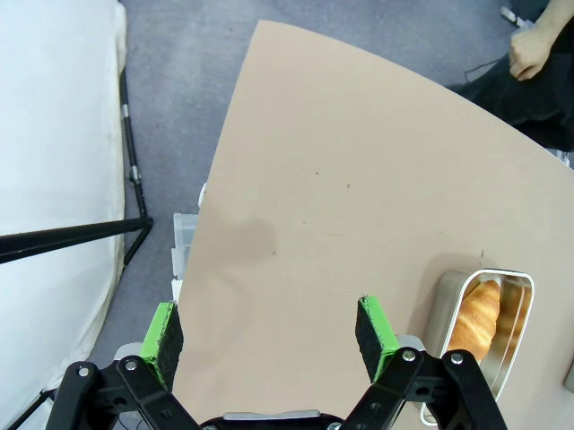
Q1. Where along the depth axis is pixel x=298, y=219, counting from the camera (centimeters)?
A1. 30.1

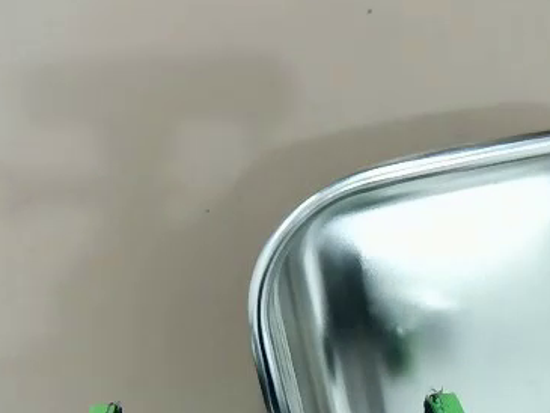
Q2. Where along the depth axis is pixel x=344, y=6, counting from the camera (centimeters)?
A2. 15.1

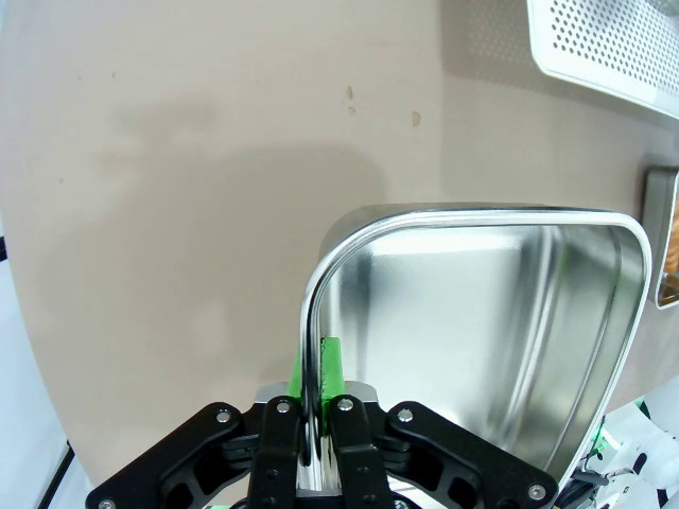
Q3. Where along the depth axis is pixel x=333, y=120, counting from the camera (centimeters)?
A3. 28.6

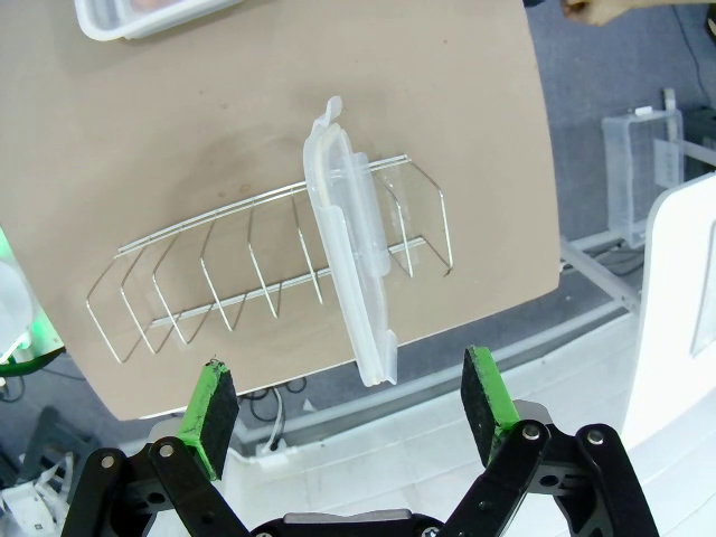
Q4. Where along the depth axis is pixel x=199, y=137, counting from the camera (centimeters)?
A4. 33.2

